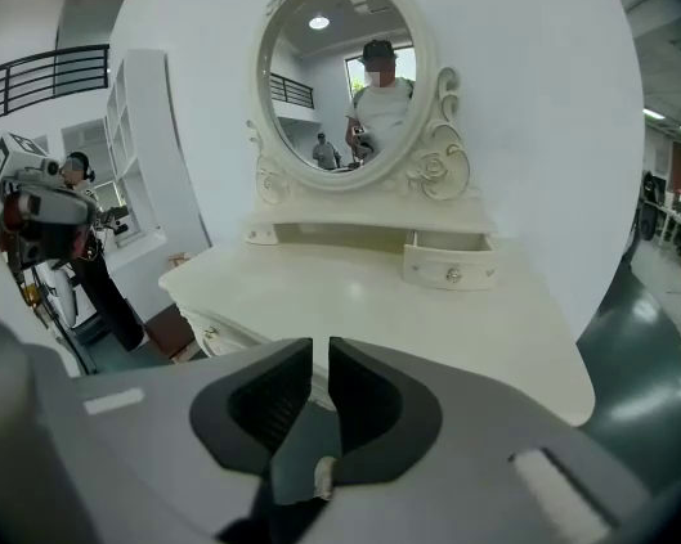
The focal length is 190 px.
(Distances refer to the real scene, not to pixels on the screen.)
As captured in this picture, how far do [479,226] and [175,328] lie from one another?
4.003ft

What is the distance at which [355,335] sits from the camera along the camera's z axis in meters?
0.283

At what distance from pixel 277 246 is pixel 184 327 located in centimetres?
69.1

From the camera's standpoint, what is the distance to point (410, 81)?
320mm

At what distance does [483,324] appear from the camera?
10.26 inches

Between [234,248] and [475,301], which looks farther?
[234,248]

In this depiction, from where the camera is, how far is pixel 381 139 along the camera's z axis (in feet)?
1.393

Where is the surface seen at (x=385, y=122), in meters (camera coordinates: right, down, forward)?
(0.122, -0.373, 0.404)

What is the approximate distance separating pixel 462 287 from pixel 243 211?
839 mm

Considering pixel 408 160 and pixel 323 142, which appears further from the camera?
pixel 323 142

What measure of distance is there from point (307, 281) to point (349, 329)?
16.3cm

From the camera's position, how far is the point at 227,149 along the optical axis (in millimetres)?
631

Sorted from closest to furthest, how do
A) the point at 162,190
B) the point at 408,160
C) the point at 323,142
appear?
the point at 408,160, the point at 323,142, the point at 162,190

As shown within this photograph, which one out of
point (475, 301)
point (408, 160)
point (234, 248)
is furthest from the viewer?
point (234, 248)

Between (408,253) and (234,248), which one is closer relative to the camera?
(408,253)

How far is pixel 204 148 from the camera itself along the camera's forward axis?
0.691 metres

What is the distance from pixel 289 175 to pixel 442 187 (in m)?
0.452

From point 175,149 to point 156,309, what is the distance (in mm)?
932

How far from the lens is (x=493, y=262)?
11.46 inches

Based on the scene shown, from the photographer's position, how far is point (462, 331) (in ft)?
0.854

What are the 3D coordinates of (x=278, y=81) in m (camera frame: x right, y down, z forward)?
(-0.185, -0.596, 0.421)

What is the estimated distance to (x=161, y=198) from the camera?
0.758 meters

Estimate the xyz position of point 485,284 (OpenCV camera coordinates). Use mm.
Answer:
(263, 29, 314)
